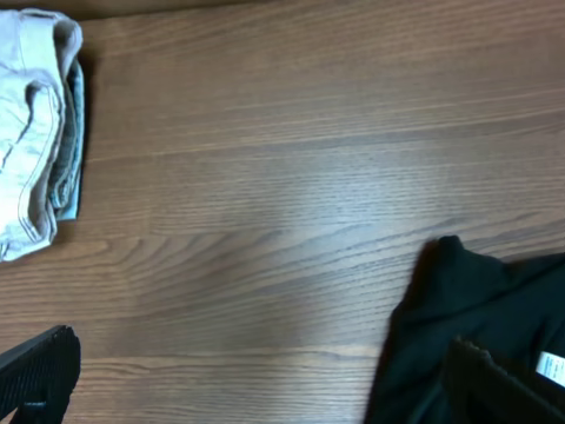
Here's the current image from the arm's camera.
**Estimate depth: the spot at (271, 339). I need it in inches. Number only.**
15.3

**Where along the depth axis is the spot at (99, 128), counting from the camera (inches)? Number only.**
16.3

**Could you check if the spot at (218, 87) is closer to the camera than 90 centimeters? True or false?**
true

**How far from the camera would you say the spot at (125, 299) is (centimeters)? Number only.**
39.5

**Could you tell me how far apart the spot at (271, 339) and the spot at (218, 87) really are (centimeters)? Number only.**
27.4

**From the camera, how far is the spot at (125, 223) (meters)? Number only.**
0.403

